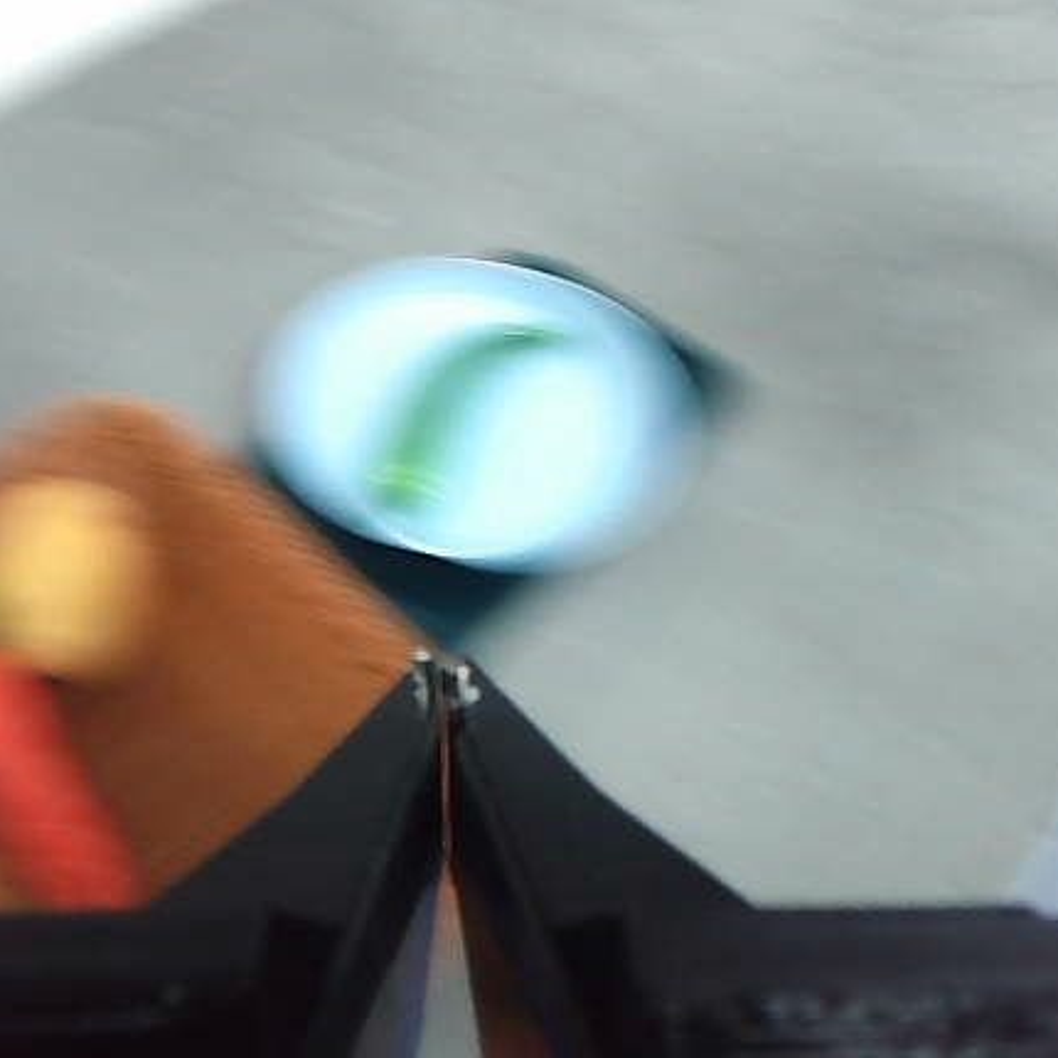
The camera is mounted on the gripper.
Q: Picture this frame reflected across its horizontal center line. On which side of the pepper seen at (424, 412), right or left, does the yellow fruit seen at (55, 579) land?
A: Left
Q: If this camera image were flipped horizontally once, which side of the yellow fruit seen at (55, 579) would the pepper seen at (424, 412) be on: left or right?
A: Left
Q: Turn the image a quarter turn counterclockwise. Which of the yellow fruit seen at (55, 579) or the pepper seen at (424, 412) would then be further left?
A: The pepper
